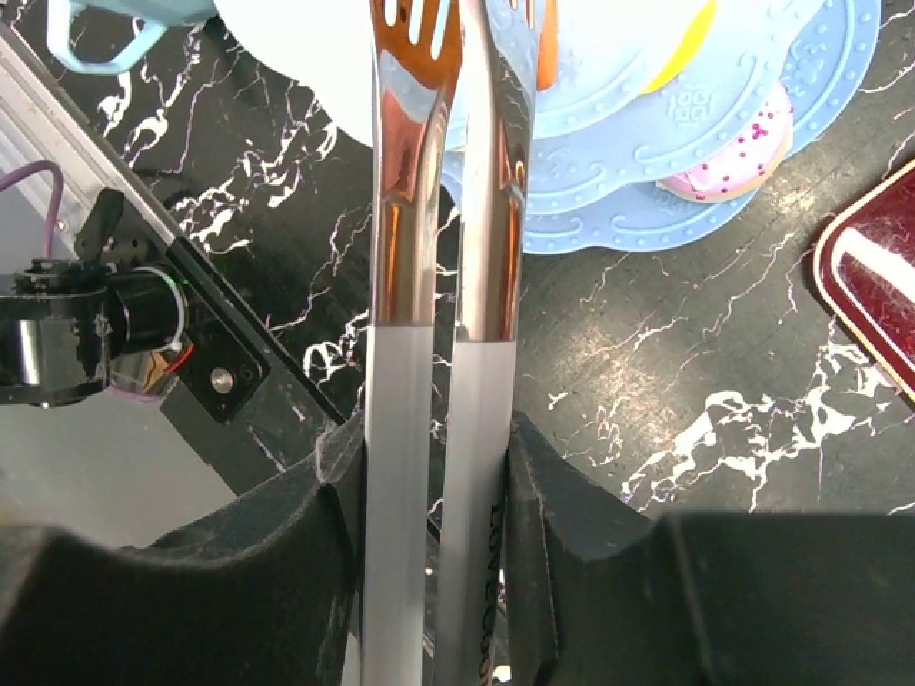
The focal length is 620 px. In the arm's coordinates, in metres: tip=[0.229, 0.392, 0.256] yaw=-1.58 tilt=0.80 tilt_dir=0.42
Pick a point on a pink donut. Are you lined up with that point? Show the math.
Pink donut: at (739, 167)
Going straight down, the gripper lands at: (609, 317)
Offset right in the image ≈ 0.066 m
Offset up in the image ≈ 0.078 m
Image right, in the arm's axes = (cos(yaw), sin(yaw)) = (cos(-1.58), sin(-1.58)) = (-0.009, -1.000)
Image up, in the arm's axes = (-sin(yaw), cos(yaw)) = (1.000, -0.009)
Move = offset right × image right + offset up × image up = 0.066 × (-0.009, -1.000) + 0.078 × (1.000, -0.009) = (0.077, -0.067) m
Goal = tip + move = (0.229, 0.392) + (0.077, -0.067) = (0.306, 0.325) m
Length of the move = √(0.077² + (-0.067)²) = 0.102 m
Lined up (within 0.02 m)? 0.102 ≥ 0.02, so no
